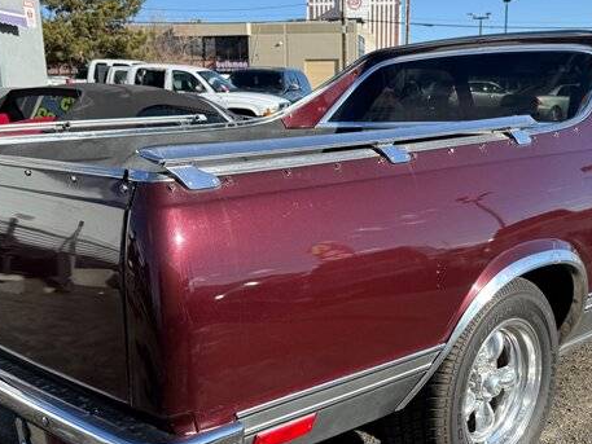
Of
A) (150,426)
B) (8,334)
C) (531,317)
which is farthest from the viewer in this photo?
(531,317)

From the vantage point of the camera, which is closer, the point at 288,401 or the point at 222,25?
the point at 288,401

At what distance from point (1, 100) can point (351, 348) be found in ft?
20.6

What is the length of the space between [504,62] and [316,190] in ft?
7.27

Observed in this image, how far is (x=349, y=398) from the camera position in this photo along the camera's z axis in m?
2.21

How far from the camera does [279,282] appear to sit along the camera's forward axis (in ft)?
6.53

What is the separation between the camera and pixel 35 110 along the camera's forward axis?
23.7 ft

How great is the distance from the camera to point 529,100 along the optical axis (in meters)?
3.72

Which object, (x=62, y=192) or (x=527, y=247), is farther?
(x=527, y=247)

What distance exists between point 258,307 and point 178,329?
0.23 m

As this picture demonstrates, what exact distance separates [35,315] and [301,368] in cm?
80

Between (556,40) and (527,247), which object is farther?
(556,40)

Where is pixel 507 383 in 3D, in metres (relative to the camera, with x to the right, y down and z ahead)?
(0.84, 0.64, 2.93)

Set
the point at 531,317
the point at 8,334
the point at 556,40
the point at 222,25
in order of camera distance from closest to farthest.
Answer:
the point at 8,334, the point at 531,317, the point at 556,40, the point at 222,25

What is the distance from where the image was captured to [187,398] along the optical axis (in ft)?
6.13

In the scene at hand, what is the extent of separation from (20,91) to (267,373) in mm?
6147

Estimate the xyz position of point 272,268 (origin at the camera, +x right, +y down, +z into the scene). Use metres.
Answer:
(-0.06, 0.12, 1.98)

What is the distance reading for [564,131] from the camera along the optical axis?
308 centimetres

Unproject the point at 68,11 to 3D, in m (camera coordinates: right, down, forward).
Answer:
(-11.32, -10.46, 39.32)

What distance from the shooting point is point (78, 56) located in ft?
124

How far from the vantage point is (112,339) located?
6.51ft

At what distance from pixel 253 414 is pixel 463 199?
1018mm

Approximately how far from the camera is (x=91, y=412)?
2.03 meters
